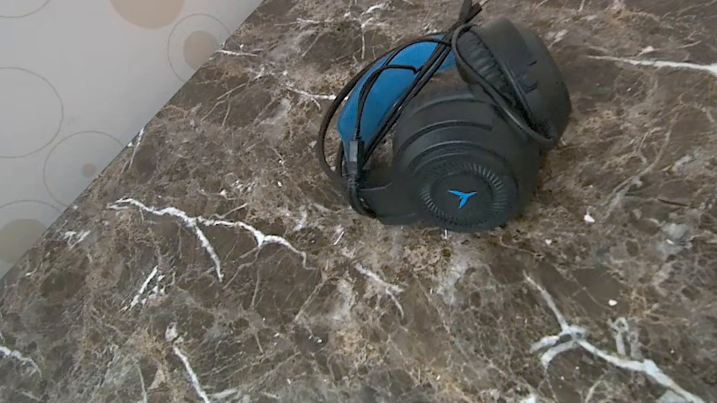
Find the true width of the black headphones at (474, 129). Report lengths in inches. Leave out the unit.
=> 6.6
